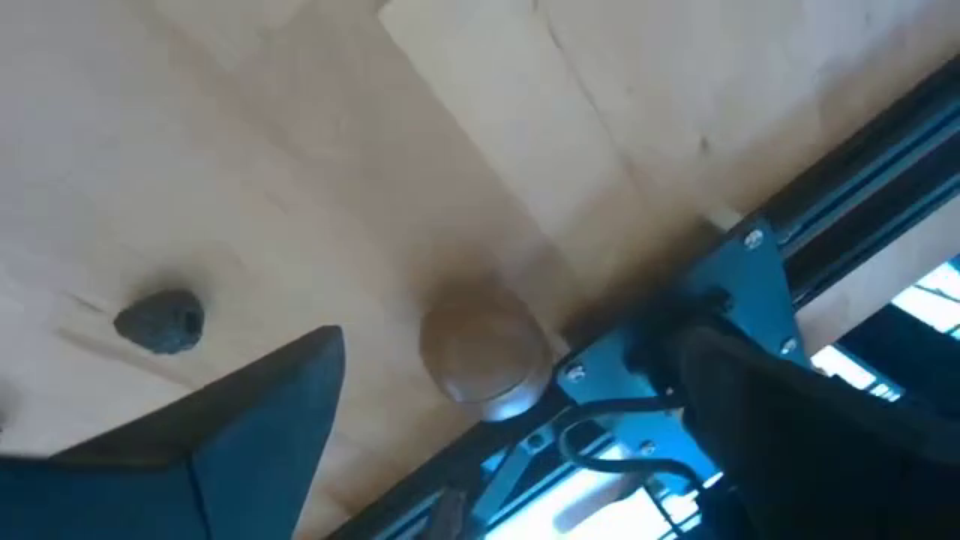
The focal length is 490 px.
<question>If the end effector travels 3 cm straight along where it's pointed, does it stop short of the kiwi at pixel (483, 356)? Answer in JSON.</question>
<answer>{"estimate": true}</answer>
